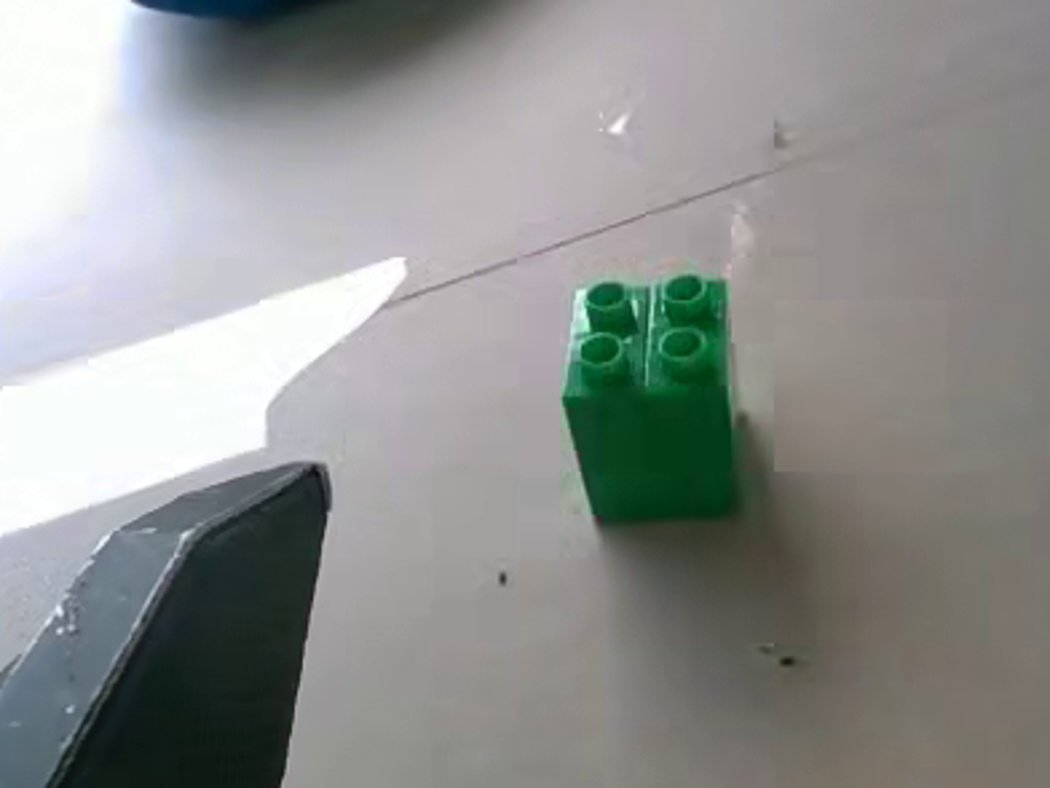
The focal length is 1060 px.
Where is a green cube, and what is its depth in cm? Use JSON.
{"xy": [646, 400], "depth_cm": 19.5}
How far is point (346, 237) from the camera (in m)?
0.320
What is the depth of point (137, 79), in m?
0.426
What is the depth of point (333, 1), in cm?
44.2
